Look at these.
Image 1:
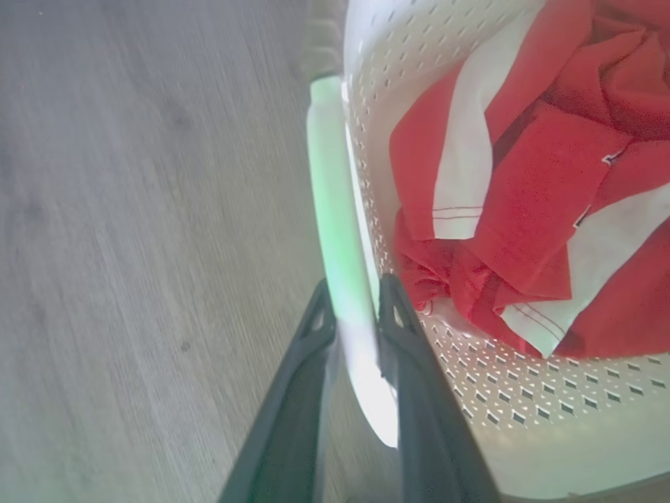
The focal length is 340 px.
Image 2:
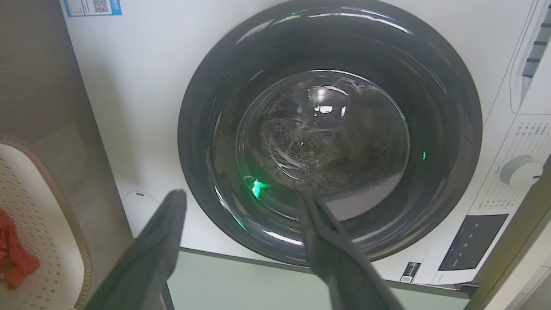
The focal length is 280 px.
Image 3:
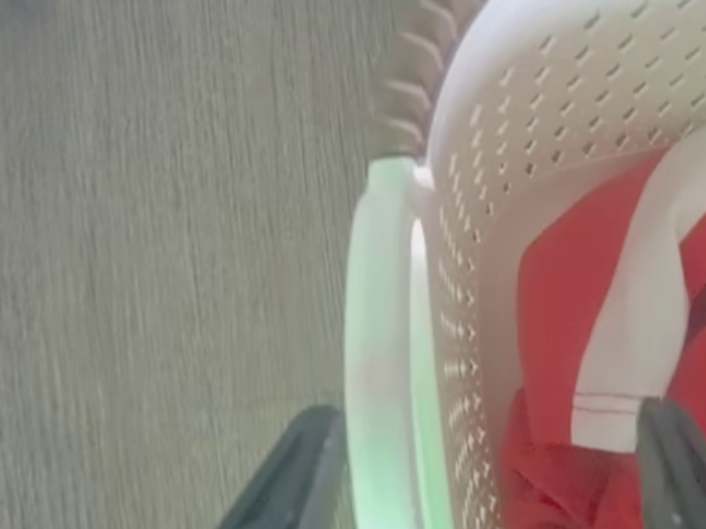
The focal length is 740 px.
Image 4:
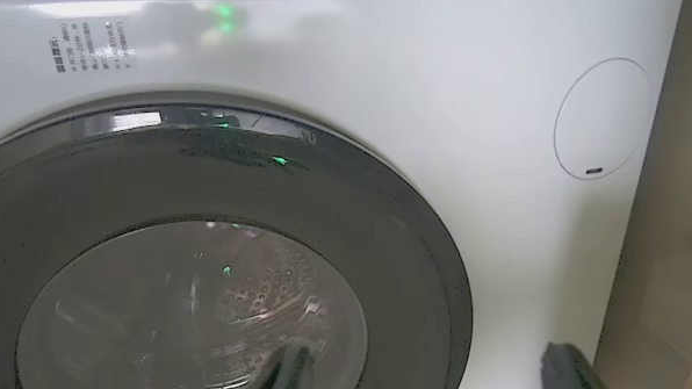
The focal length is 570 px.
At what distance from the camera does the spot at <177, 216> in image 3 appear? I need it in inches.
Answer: Looks like 12.0 in.
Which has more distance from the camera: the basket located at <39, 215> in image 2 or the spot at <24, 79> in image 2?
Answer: That would be the spot at <24, 79> in image 2.
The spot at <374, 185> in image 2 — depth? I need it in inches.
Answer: Looks like 20.8 in.
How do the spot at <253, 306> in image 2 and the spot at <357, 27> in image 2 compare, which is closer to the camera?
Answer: That would be the spot at <357, 27> in image 2.
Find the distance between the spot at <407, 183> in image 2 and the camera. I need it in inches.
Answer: That's 19.9 in.
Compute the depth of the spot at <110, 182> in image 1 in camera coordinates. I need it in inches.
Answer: About 16.0 in.
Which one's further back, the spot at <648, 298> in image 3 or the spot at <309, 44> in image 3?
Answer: The spot at <309, 44> in image 3 lies farther out.
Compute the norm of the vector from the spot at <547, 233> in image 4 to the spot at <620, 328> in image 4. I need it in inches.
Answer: My estimate is 9.9 in.
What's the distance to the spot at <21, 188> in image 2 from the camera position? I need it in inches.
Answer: Maybe 13.1 in.
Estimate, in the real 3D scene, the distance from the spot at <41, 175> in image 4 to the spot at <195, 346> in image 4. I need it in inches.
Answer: Approximately 8.1 in.
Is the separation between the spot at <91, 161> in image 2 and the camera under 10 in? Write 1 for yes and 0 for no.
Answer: 0
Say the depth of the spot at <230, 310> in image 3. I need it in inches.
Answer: That's 11.7 in.
